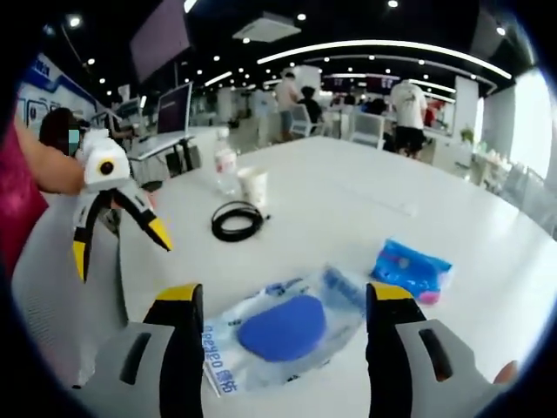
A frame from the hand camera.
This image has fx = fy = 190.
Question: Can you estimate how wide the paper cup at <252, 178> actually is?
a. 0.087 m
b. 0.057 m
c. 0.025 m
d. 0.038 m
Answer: b.

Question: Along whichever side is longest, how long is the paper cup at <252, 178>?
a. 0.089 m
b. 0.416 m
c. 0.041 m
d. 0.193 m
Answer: a.

